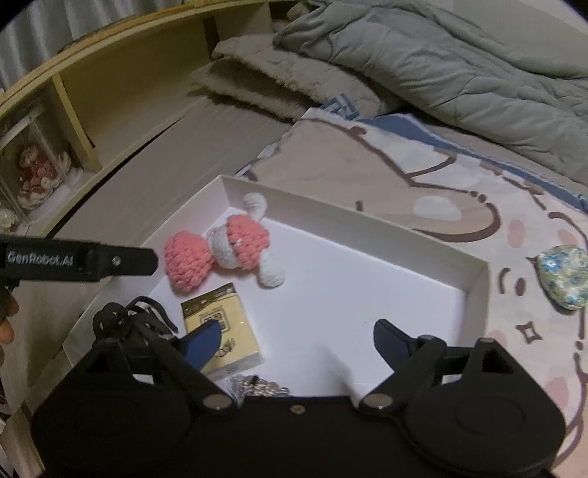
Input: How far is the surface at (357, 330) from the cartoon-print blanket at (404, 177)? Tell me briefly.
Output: Close to 9.3 inches.
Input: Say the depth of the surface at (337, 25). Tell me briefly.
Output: 15.3 inches from the camera.
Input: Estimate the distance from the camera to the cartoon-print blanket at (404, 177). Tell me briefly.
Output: Looks like 14.0 inches.
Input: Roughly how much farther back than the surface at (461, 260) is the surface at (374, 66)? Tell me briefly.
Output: Roughly 8.3 inches farther from the camera.
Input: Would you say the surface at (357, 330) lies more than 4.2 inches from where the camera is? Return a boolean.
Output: True
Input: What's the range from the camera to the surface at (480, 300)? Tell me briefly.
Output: Depth: 7.7 inches.
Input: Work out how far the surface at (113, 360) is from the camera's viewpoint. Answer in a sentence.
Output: Its depth is about 2.6 inches.
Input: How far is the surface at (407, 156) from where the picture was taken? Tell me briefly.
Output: Estimated at 14.5 inches.
